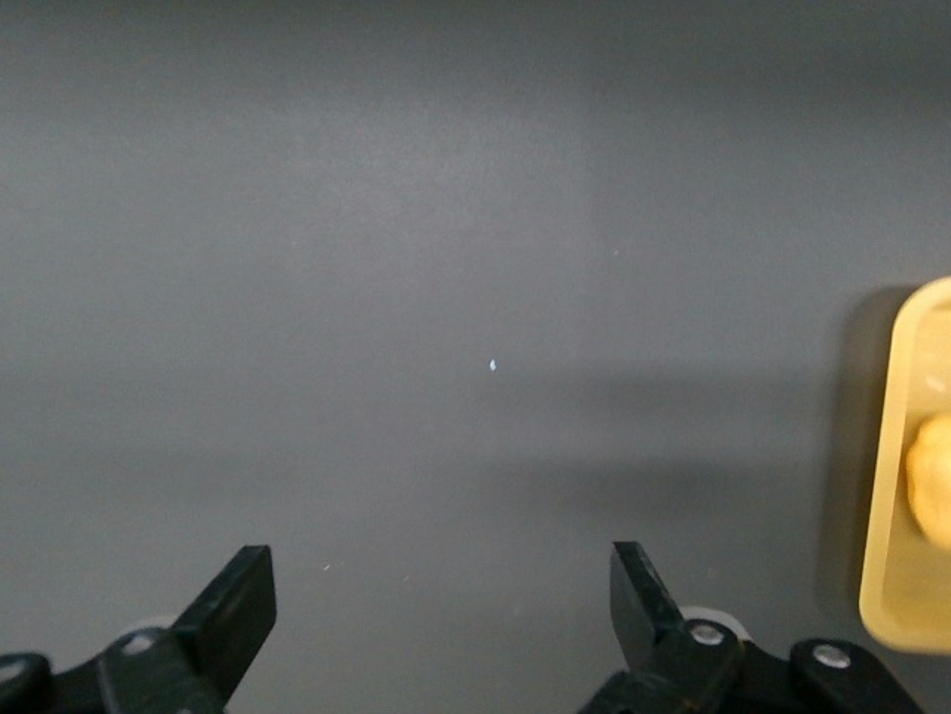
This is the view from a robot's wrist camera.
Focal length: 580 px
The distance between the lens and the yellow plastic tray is 423 millimetres.
